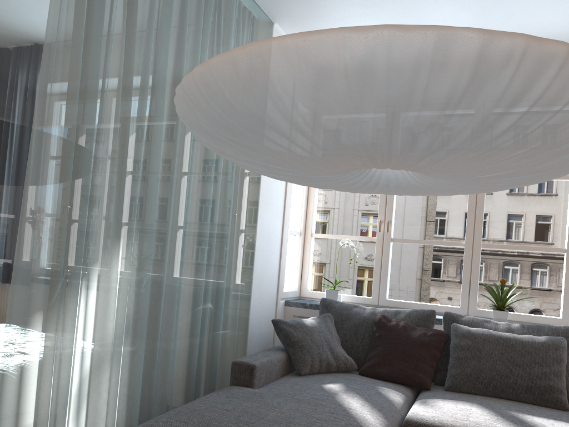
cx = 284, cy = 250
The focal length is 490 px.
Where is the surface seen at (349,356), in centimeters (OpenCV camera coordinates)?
(44, 71, 332)

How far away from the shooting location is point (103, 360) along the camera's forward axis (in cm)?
213

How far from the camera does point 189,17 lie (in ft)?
8.29

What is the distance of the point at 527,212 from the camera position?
174 ft

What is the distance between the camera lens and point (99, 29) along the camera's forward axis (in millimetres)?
1975

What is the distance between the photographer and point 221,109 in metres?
1.32

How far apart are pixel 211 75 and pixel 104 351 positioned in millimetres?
1382

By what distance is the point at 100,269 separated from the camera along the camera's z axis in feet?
6.80

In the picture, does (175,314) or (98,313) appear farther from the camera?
(175,314)

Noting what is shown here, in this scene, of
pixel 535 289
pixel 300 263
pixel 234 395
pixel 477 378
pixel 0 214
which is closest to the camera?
pixel 0 214

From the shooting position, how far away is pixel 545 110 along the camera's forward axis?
1.10m

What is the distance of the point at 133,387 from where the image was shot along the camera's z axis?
2326mm

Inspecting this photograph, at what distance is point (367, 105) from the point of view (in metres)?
1.12

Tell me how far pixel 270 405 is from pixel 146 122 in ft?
4.79

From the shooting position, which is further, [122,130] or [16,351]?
[122,130]

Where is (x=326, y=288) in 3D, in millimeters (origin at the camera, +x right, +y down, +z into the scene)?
(5439, 4898, 63706)

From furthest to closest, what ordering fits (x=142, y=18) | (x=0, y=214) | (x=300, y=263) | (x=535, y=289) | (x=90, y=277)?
(x=535, y=289) > (x=300, y=263) > (x=142, y=18) > (x=90, y=277) > (x=0, y=214)

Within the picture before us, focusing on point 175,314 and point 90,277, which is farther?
point 175,314

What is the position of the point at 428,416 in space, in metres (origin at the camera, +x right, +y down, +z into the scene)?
(0.72, 0.83, 2.47)

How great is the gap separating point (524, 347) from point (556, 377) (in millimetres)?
227

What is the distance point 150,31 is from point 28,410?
1683 mm

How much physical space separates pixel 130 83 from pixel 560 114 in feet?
5.66

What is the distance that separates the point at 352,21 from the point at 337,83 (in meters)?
2.56
